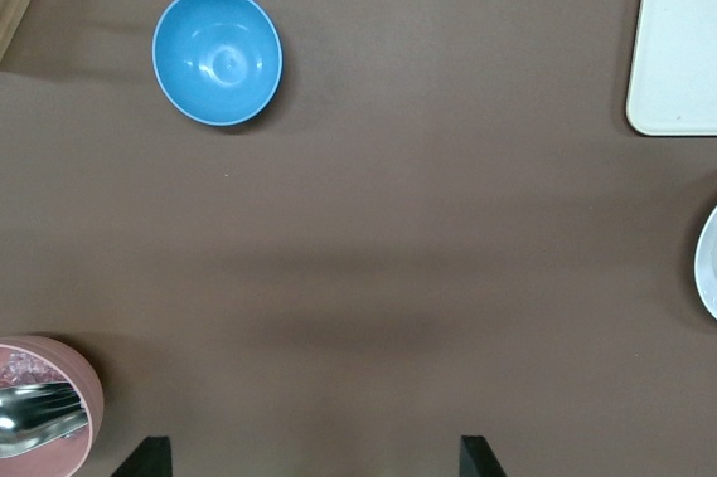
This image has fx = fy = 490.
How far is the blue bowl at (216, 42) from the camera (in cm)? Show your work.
Real size: about 13.2 cm
Edge pixels: (153, 56), (281, 56)
Size in the image = 281 - 153 = 128 px
Depth = focal length * real size / size in the image = 490 * 13.2 / 128 = 50.5 cm
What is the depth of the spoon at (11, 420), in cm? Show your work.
Real size: about 8.5 cm
Edge pixels: (5, 388), (18, 453)
Size in the image = sqrt((18 - 5)^2 + (453 - 388)^2) = 66 px
Depth = focal length * real size / size in the image = 490 * 8.5 / 66 = 63.1 cm
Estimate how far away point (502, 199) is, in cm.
58.4
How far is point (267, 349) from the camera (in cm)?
64.0
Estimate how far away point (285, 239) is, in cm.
60.0
